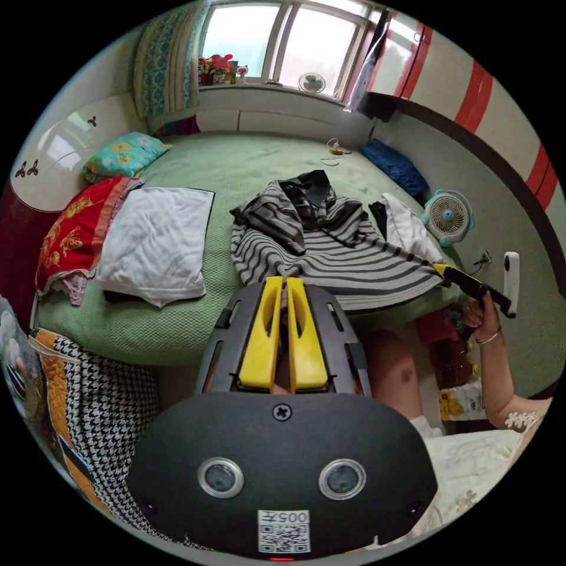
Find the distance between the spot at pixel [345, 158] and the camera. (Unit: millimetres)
981 millimeters
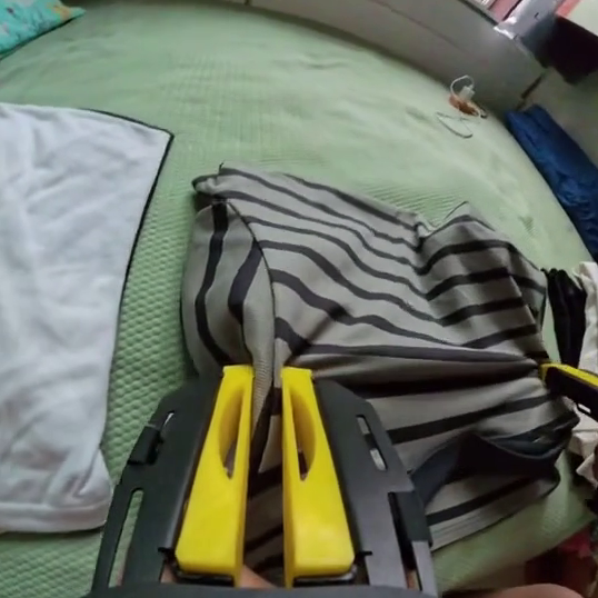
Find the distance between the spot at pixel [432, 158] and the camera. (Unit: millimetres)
559 millimeters
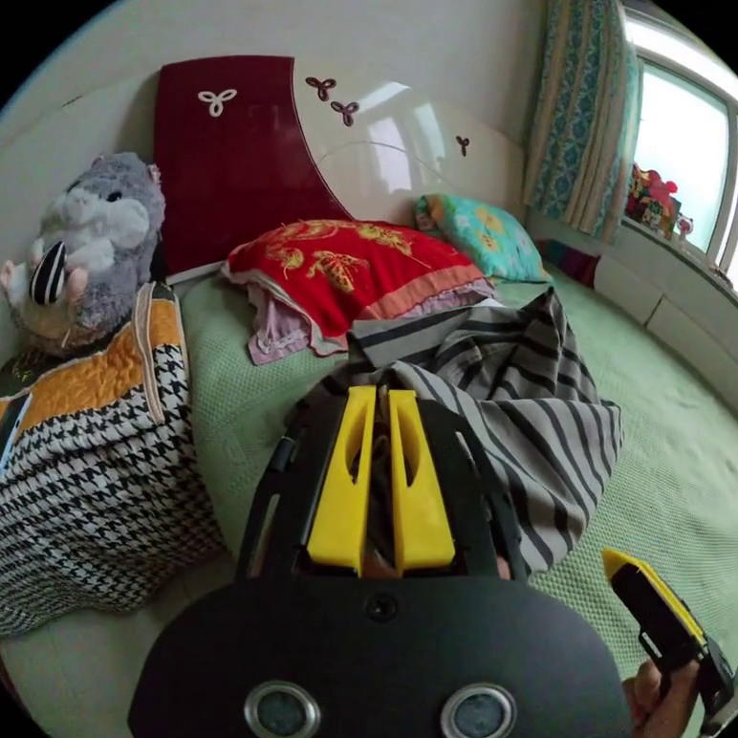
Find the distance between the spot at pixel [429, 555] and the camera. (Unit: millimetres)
55 millimeters
